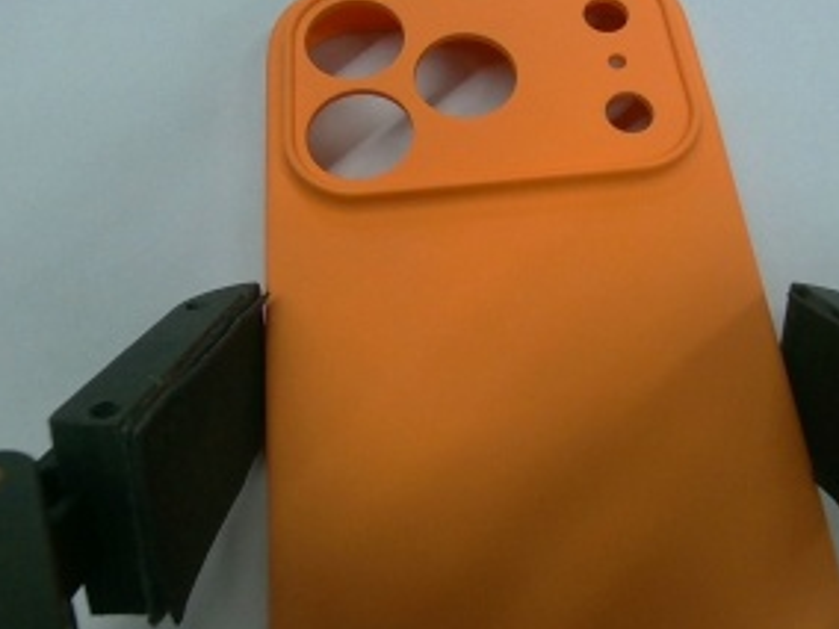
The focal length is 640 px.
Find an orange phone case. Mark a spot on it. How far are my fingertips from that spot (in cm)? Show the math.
Where the fingertips would meet: at (507, 323), depth: about 11.4 cm
Orange phone case: at (542, 479), depth: about 7.9 cm
Forward = object depth - fingertip depth = 7.9 - 11.4 = -3.5 cm
Right of the fingertips: about 0.1 cm
Down from the fingertips: about 1.7 cm
Total distance = sqrt(forward^2 + right^2 + down^2) = sqrt((-3.5)^2 + 0.1^2 + 1.7^2) = 3.9 cm
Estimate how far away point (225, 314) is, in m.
0.079
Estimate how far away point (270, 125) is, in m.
0.095
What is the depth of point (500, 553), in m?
0.076
